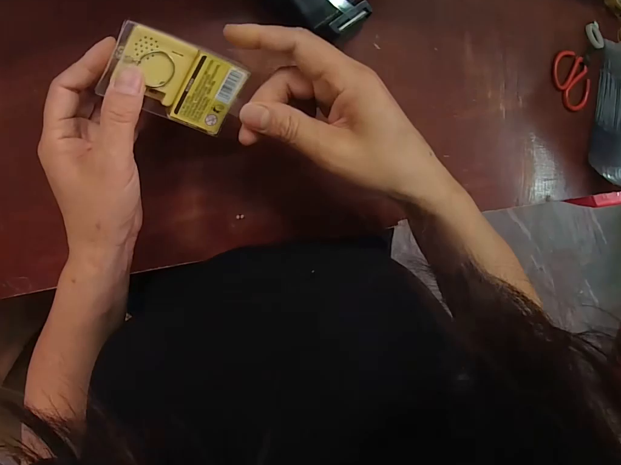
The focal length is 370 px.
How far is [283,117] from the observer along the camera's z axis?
0.214 m

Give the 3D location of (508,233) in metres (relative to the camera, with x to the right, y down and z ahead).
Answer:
(0.714, -0.012, 1.204)

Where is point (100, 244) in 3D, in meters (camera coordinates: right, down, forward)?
(-0.130, 0.005, 0.207)

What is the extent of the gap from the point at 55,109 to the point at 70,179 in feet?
0.160

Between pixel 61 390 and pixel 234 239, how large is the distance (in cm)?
21.6

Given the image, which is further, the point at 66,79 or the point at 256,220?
the point at 256,220

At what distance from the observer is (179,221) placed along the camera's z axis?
0.344 metres

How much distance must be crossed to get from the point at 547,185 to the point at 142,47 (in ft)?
1.521

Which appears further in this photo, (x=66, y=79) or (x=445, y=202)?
(x=445, y=202)

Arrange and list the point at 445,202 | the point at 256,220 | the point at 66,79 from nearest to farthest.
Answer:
1. the point at 66,79
2. the point at 445,202
3. the point at 256,220

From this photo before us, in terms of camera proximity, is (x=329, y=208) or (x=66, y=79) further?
(x=329, y=208)

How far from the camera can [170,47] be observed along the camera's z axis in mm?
198

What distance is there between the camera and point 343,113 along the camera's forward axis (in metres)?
0.212

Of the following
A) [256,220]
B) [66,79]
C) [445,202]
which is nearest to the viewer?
[66,79]

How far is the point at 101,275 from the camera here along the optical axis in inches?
8.65

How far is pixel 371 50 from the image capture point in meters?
0.330

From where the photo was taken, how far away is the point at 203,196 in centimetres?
34.3

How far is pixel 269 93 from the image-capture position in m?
0.223

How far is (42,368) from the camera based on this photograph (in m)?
0.237

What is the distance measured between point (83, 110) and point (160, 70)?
6.7 centimetres

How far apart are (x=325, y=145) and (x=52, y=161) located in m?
0.167

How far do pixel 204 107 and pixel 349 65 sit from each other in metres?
0.095

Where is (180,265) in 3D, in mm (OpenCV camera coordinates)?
(-129, 33, 356)
